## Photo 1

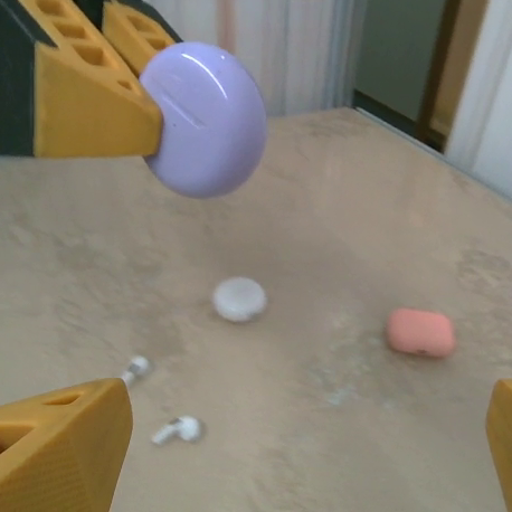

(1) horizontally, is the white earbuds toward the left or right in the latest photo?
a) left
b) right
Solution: a) left
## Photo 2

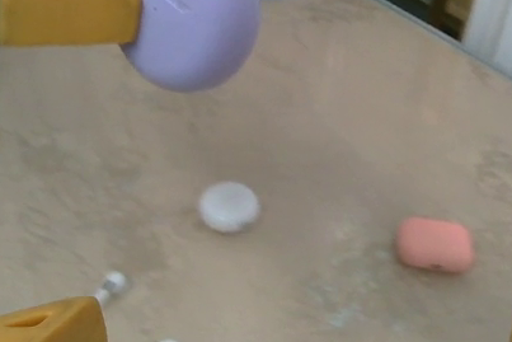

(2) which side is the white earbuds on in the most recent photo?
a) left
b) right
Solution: a) left
